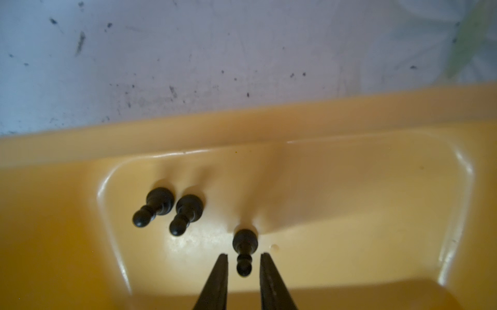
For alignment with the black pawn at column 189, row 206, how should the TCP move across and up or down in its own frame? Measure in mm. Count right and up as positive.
(-30, 24)

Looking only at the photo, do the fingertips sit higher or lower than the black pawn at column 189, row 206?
lower

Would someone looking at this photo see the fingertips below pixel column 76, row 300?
no

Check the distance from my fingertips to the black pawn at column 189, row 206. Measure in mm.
41

